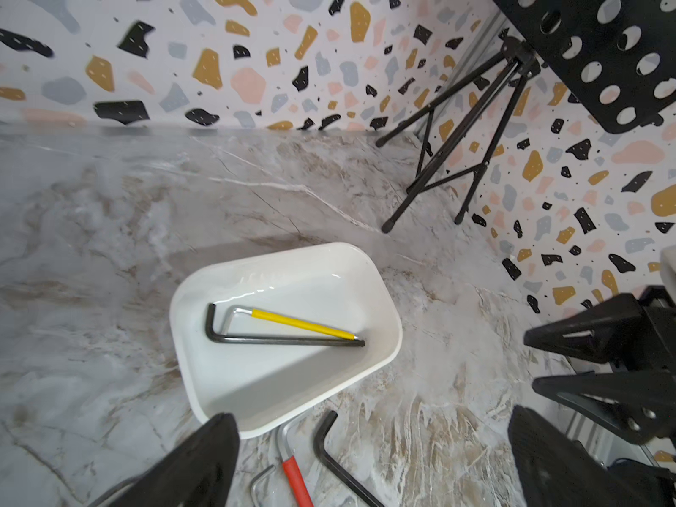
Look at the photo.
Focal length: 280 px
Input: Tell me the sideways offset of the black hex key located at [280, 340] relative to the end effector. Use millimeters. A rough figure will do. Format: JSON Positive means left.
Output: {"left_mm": 114}
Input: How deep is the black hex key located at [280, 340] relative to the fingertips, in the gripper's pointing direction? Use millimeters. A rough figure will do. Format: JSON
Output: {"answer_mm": 208}
